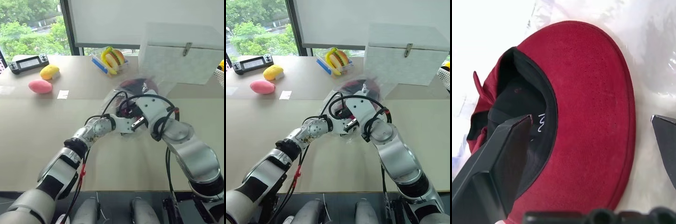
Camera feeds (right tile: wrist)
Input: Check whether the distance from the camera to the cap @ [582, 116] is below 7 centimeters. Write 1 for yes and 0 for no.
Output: 0
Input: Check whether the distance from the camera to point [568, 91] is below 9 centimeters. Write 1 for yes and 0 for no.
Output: 0
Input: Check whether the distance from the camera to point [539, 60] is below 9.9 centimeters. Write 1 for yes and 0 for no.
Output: 0
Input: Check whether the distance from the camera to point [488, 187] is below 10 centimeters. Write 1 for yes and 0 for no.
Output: 1
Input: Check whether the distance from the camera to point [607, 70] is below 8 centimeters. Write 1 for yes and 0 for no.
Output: 0
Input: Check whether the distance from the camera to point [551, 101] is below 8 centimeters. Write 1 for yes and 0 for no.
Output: 0
